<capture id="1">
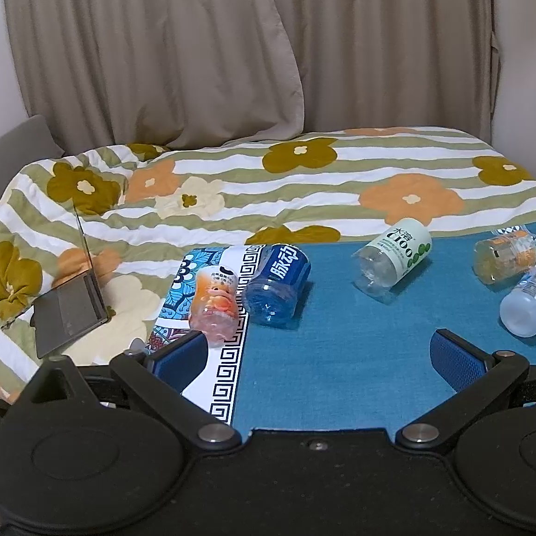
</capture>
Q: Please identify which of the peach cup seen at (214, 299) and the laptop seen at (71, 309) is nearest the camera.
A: the peach cup
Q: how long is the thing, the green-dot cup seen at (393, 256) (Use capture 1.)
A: around 121 millimeters
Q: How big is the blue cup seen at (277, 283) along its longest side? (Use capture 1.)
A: around 105 millimeters
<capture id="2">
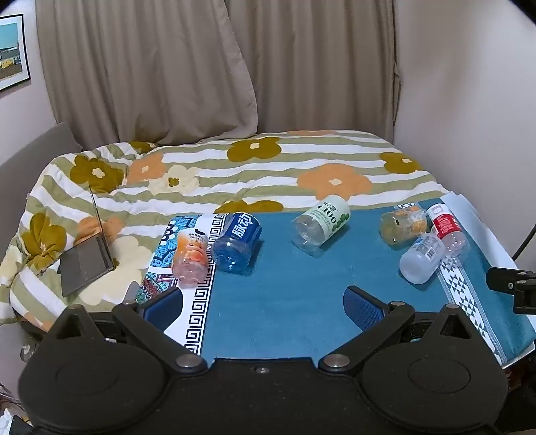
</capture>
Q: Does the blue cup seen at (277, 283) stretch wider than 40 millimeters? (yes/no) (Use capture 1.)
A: yes
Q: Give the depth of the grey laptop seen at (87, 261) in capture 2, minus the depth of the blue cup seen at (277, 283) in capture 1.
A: 318 millimeters
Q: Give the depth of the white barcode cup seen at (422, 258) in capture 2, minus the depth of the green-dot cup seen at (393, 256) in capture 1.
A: -93 millimeters
